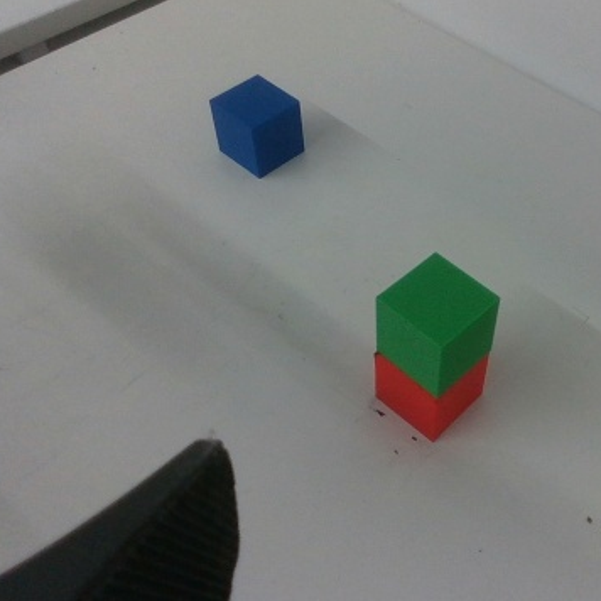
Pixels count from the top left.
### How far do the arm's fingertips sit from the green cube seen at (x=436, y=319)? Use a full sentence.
Right now, the green cube seen at (x=436, y=319) is 290 millimetres from the gripper tips.

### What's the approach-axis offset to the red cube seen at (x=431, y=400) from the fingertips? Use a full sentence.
Moving straight along its axis, the tool tip reaches the level of the red cube seen at (x=431, y=400) after 301 millimetres.

